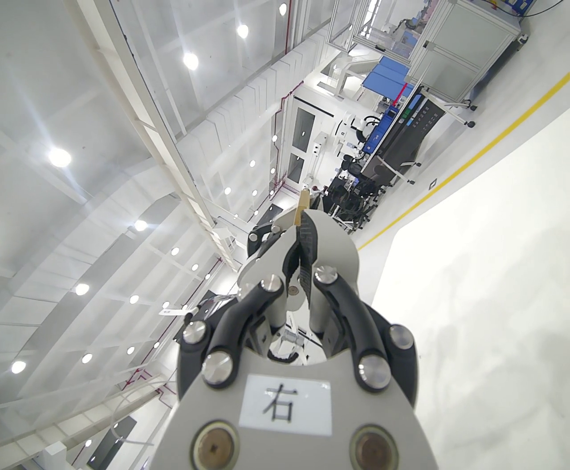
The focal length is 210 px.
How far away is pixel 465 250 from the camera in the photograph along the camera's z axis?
334mm

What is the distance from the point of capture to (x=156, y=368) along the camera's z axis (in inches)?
221.84

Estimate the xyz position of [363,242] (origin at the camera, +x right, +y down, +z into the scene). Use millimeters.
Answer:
(1409, 351, 3881)

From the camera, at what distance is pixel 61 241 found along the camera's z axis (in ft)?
8.161

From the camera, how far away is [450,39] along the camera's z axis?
2.089 metres

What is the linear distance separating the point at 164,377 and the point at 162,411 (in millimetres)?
825

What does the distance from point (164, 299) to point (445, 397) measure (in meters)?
6.257

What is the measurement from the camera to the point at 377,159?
10.992ft

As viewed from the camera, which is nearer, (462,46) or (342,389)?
(342,389)

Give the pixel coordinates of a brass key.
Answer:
(303,201)

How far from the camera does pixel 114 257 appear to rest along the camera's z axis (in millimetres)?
3367

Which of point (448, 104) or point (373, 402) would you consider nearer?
point (373, 402)

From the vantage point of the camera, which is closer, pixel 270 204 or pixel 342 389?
pixel 342 389

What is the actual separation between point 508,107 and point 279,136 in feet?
17.576

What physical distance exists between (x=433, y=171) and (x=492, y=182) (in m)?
2.696

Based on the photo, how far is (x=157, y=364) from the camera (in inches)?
223.50

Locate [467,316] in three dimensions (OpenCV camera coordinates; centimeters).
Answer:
(24.1, 12.4, 26.8)

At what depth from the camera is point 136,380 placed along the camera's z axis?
5297 millimetres
